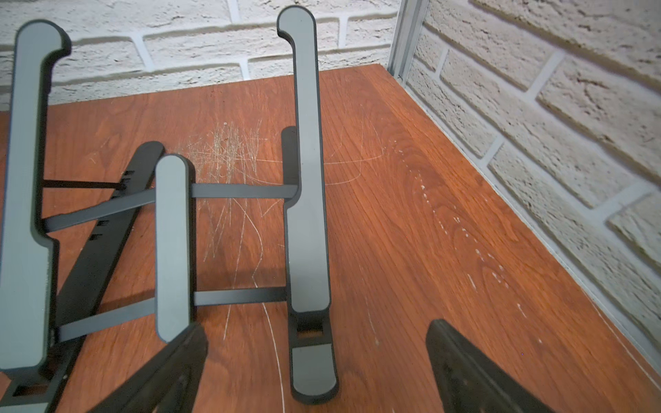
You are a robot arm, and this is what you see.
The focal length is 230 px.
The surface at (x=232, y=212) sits 9.1 inches from the camera.
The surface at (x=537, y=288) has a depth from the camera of 7.7 inches.
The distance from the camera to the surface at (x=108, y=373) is 6.1 inches.
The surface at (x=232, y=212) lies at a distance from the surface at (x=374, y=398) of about 7.2 inches.
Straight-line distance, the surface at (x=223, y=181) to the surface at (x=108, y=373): 6.7 inches.
